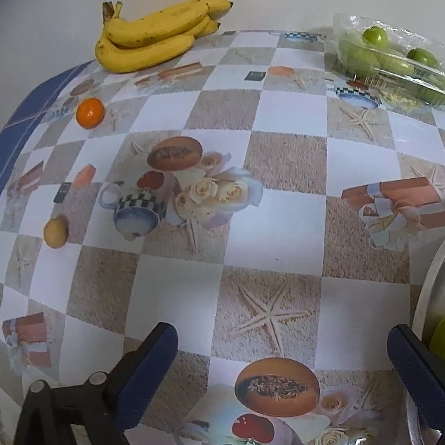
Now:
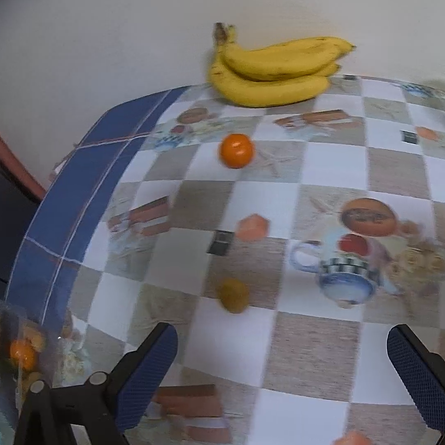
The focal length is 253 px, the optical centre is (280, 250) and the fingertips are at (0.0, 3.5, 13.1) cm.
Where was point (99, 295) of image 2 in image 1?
out of view
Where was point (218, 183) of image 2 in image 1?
[75, 143]
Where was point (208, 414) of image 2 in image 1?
[39, 339]
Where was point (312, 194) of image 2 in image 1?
[133, 140]
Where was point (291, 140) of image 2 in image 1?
[138, 97]
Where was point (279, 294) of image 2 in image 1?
[86, 230]
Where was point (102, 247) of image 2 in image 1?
[1, 210]
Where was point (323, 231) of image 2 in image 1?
[130, 172]
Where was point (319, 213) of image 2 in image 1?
[133, 155]
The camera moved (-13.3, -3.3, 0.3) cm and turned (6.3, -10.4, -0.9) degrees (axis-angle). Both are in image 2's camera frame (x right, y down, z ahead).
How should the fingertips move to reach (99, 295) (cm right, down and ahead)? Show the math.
In image 1: out of view, so can't triangulate
Depth ≈ 21.8 cm
Right of the camera ≈ -19.5 cm
Down from the camera ≈ 4.8 cm
Offset = (right, down, depth) - fingertips = (-19.5, 4.8, 21.8) - (0.0, 3.5, 13.1) = (-19.5, 1.3, 8.7) cm
If I closed now, would that point be between the fingertips? no
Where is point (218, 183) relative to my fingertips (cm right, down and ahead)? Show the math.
In image 1: (75, 143)
Lens distortion: too large to triangulate
Depth ≈ 25.5 cm
Right of the camera ≈ -6.5 cm
Down from the camera ≈ -7.0 cm
Offset = (right, down, depth) - fingertips = (-6.5, -7.0, 25.5) - (0.0, 3.5, 13.1) = (-6.5, -10.5, 12.4) cm
If I closed now, would that point be between the fingertips? no
